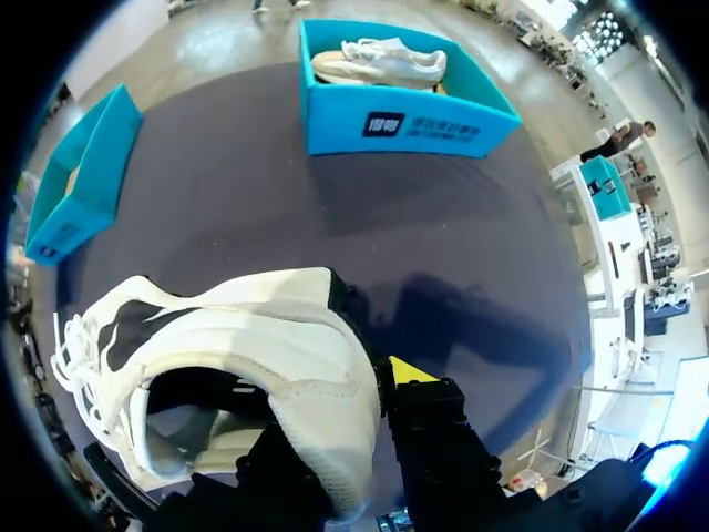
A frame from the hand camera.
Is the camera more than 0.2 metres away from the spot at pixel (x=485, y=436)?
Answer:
Yep.
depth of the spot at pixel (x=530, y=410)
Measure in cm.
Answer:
35.5 centimetres.
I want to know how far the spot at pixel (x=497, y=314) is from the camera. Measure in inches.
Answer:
14.4 inches.
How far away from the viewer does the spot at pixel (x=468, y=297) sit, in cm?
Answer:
35.4 centimetres.
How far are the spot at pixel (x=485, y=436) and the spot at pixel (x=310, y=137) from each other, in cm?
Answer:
59.1 centimetres.
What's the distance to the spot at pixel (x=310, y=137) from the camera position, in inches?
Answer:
11.4 inches.
